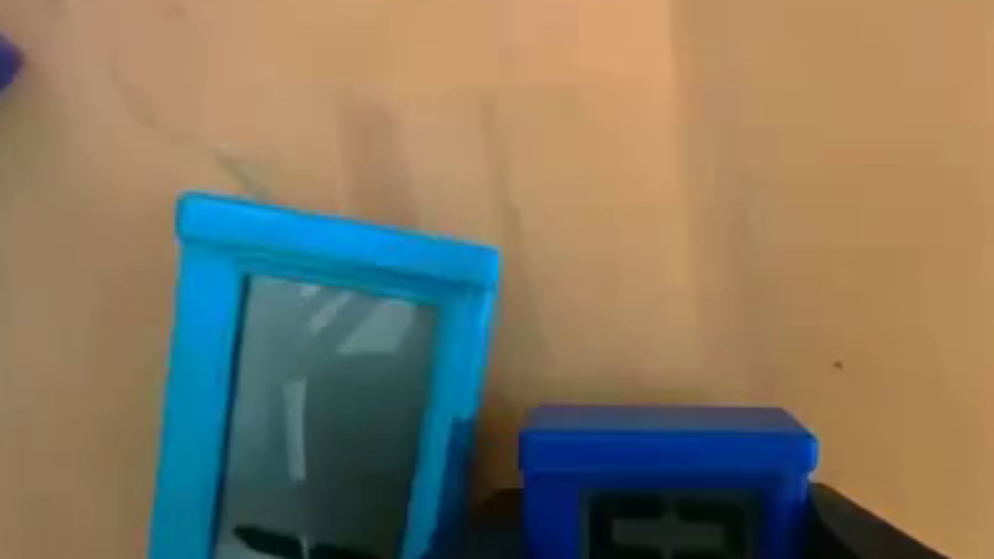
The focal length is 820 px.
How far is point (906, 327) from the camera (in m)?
0.113
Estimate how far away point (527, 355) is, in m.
0.109
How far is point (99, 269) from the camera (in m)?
0.101
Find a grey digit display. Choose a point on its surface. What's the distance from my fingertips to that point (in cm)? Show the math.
Where the fingertips would meet: at (673, 516), depth ≈ 10.9 cm
Grey digit display: at (335, 342), depth ≈ 9.0 cm
Forward = object depth - fingertip depth = 9.0 - 10.9 = -1.9 cm
Right of the fingertips ≈ -3.9 cm
Down from the fingertips ≈ -2.2 cm
Total distance = √(forward² + right² + down²) = √((-1.9)² + (-3.9)² + (-2.2)²) = 4.9 cm
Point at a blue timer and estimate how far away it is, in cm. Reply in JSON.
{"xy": [666, 489], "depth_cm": 8.9}
